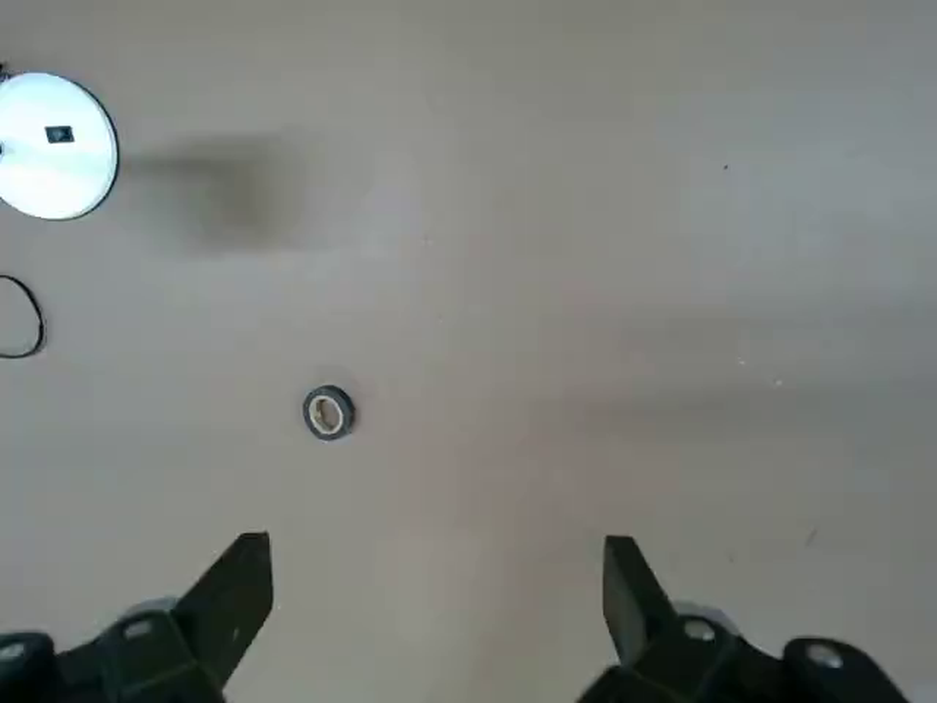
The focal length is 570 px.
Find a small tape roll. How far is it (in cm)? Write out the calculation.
Location: (325, 413)
Edge pixels: (328, 385), (328, 440)
Size in pixels = 440 - 385 = 55 px
True size ≈ 5.7 cm
Depth = focal length × true size / size in pixels = 570 × 5.7 / 55 = 59.1 cm
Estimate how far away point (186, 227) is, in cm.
57.9
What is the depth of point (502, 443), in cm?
59.8
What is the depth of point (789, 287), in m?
0.560
